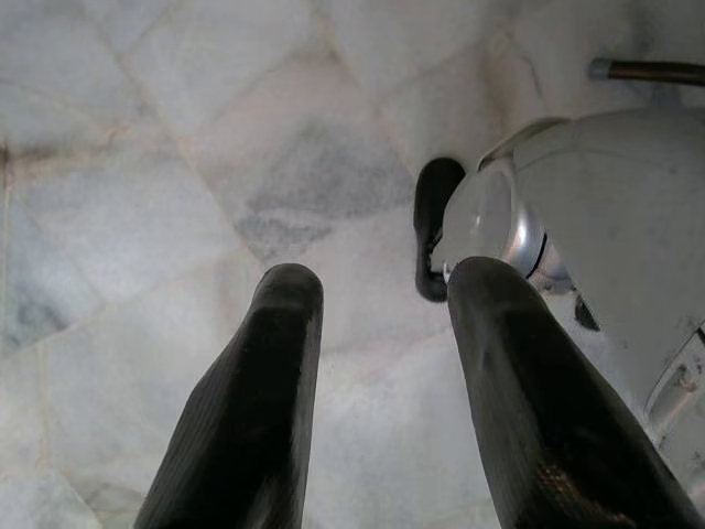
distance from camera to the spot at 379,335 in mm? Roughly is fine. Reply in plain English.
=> Maybe 628 mm.
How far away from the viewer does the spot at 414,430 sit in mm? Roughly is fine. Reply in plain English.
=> Close to 650 mm.
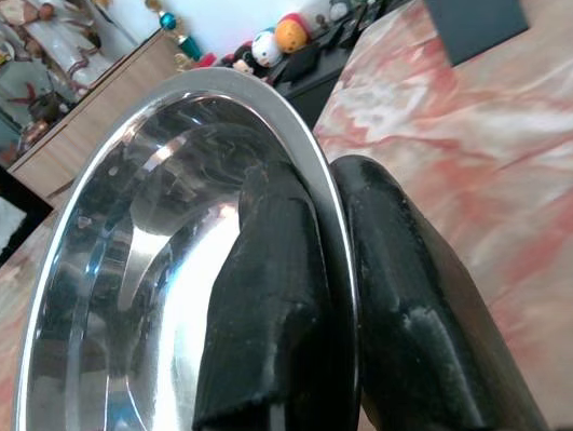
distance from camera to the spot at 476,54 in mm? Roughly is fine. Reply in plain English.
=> Maybe 357 mm.
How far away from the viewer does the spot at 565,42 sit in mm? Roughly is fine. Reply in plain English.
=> Close to 294 mm.
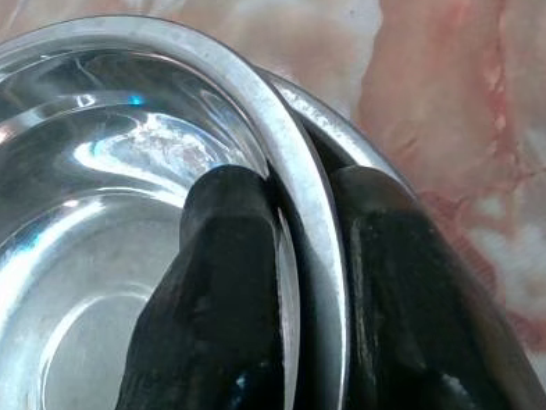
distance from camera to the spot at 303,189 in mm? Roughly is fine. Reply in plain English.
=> Maybe 81 mm.
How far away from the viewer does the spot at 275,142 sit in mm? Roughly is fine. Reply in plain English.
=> Close to 89 mm.
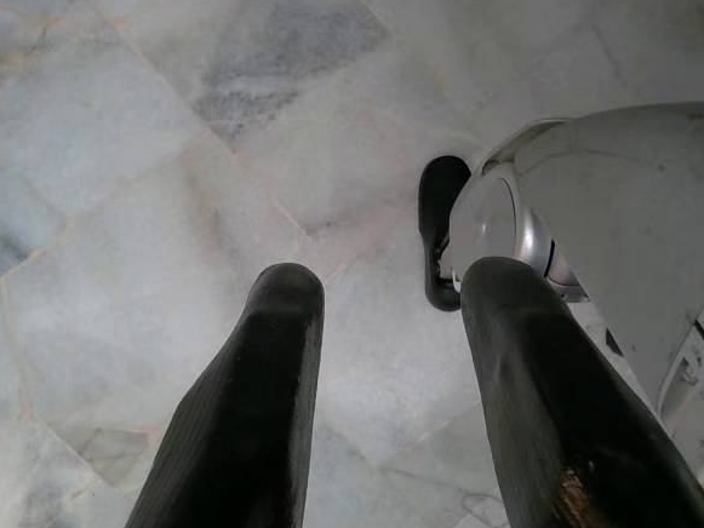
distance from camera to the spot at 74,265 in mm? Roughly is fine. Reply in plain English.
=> Maybe 640 mm.
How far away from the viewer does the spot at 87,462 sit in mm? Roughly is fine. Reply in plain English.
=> Close to 669 mm.
